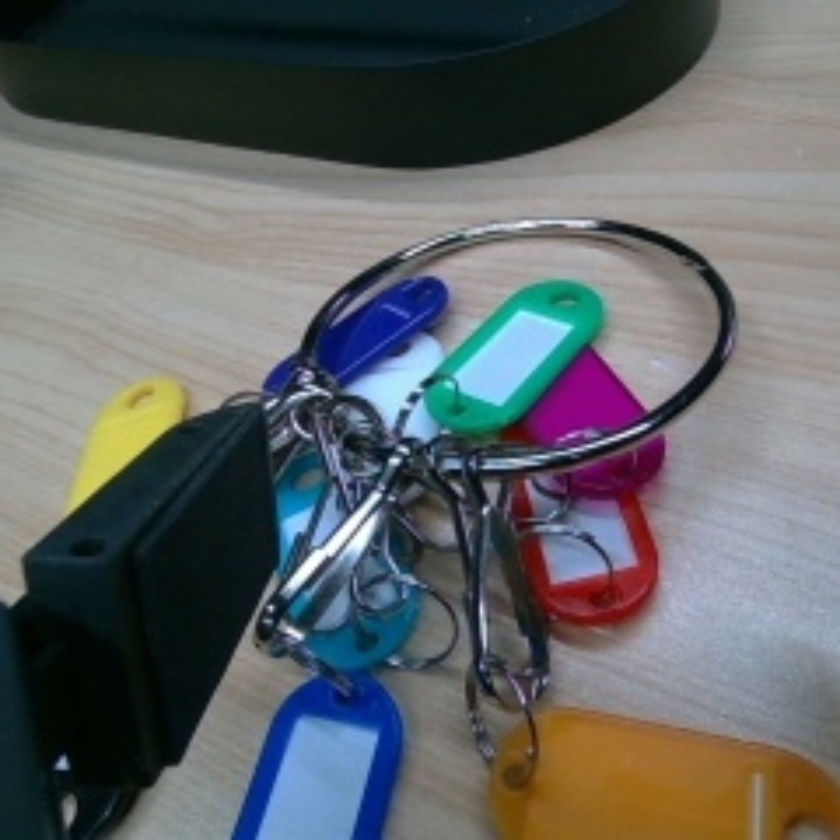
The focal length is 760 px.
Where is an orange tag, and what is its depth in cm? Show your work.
Position in the image: (631, 778)
Edge pixels: (491, 775), (824, 775)
Span in pixels = 824 - 491 = 333 px
Physical span ≈ 4.5 cm
Distance = focal length * physical span / span in pixels = 760 * 4.5 / 333 = 10.3 cm
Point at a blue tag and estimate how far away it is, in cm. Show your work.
Position in the image: (323, 782)
Edge pixels: (260, 757), (400, 757)
Span in pixels = 400 - 260 = 140 px
Physical span ≈ 2.2 cm
Distance = focal length * physical span / span in pixels = 760 * 2.2 / 140 = 11.9 cm
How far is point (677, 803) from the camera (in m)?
0.100
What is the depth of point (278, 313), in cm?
18.4
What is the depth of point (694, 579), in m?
0.124
